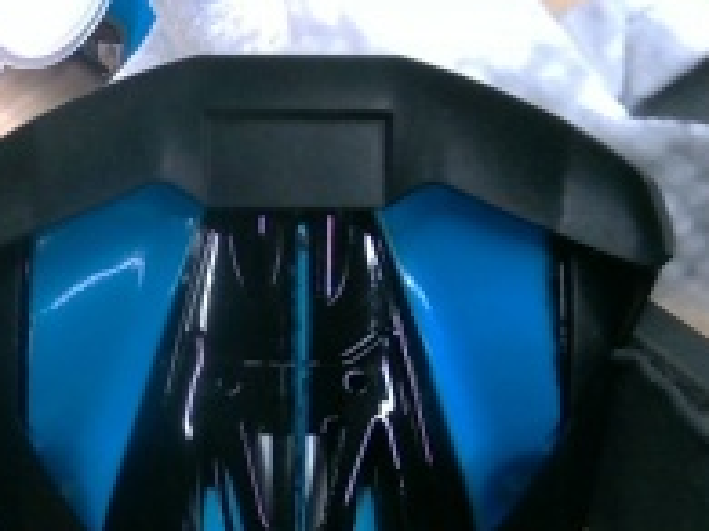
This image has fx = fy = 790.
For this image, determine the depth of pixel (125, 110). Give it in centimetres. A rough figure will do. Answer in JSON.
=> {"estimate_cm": 7}
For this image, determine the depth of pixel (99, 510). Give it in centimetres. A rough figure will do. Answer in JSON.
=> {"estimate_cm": 8}
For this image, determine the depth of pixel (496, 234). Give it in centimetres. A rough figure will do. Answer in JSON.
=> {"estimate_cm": 8}
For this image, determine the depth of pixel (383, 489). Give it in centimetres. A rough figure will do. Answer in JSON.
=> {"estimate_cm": 8}
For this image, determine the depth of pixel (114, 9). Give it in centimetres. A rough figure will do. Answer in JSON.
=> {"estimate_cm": 25}
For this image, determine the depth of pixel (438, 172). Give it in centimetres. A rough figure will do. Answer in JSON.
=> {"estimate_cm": 7}
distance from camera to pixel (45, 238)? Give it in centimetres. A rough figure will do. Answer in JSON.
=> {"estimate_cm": 7}
